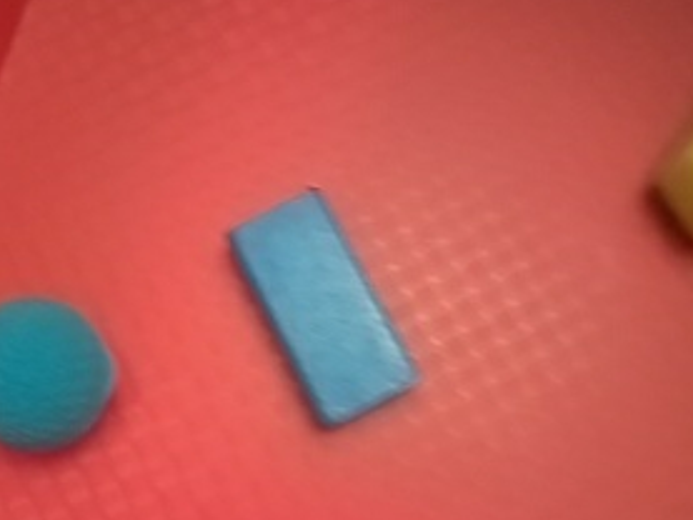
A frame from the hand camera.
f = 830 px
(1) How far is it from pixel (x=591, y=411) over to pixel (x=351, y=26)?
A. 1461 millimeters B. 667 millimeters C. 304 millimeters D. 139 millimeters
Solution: D. 139 millimeters
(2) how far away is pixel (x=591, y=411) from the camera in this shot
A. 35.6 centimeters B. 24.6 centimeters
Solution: B. 24.6 centimeters
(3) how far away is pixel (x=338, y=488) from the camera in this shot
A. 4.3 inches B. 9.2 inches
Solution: B. 9.2 inches
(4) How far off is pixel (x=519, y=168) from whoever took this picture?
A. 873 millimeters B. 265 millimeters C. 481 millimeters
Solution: B. 265 millimeters
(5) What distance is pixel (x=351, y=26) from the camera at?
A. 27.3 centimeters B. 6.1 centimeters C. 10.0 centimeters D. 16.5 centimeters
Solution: A. 27.3 centimeters
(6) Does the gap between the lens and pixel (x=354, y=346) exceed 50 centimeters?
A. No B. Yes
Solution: A. No
